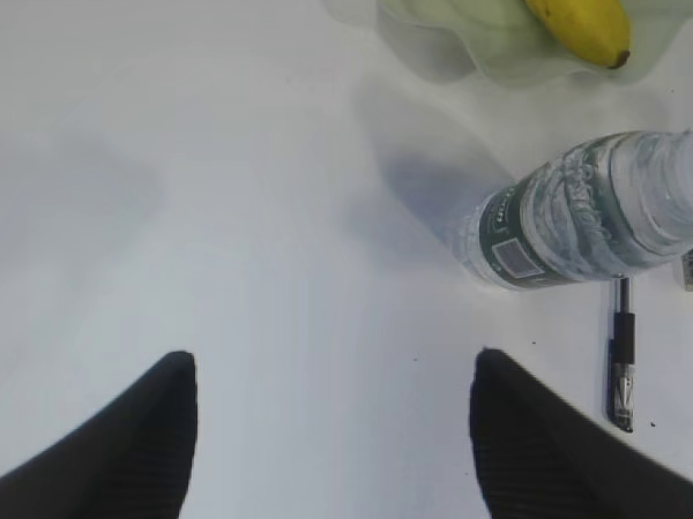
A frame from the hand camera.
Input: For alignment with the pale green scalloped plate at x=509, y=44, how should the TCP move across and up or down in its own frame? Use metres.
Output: right 0.11, up 0.06
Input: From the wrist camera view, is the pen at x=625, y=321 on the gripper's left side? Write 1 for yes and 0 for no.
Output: 0
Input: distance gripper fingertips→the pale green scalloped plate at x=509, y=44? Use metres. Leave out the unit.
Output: 0.31
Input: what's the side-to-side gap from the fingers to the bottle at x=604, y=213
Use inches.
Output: right 4
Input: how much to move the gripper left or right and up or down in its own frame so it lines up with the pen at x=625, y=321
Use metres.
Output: right 0.17, down 0.09
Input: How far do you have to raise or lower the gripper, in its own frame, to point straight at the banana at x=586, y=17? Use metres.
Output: up 0.08
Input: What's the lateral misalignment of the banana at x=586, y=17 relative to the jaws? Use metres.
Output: right 0.14
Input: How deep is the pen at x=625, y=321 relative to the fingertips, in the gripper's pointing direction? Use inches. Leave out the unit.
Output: 8
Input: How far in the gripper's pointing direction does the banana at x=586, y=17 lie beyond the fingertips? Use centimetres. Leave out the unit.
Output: 25
